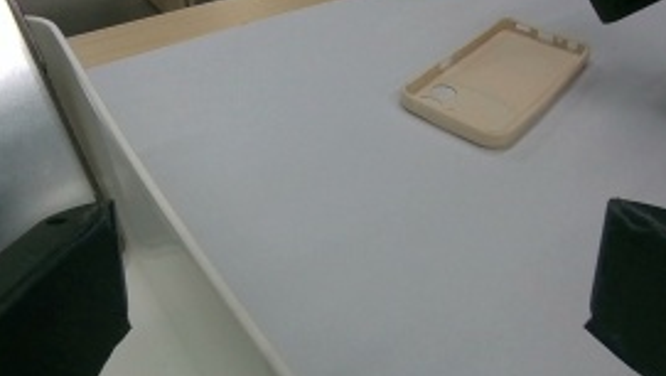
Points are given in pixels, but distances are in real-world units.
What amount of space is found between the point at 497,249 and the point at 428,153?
8.1 cm

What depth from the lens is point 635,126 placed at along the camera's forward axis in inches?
14.73

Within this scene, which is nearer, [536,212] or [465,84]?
[536,212]

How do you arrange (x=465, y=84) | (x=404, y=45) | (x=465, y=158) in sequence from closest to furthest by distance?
(x=465, y=158)
(x=465, y=84)
(x=404, y=45)

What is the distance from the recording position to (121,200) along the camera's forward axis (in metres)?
0.225

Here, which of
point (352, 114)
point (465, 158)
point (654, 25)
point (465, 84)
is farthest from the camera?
point (654, 25)

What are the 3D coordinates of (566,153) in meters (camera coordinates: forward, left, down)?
(0.347, -0.150, -0.022)

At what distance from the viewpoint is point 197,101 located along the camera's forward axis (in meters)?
0.364

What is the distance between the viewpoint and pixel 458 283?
0.865 feet

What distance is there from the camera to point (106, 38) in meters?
0.467

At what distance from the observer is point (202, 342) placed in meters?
0.187

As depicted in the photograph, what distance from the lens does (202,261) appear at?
0.465 feet

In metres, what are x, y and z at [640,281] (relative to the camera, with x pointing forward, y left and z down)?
(0.083, -0.047, 0.014)

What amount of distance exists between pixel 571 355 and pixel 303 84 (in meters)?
0.246

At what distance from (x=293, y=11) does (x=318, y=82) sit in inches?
4.68

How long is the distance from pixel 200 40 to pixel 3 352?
398mm

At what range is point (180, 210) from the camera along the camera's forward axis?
0.287 m

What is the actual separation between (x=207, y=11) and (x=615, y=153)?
37.7 centimetres

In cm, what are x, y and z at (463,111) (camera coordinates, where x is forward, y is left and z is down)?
(37.2, -9.0, -5.3)

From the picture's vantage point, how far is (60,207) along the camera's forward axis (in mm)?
243

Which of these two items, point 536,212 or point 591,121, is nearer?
point 536,212

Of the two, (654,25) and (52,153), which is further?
(654,25)

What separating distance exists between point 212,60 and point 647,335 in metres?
0.372
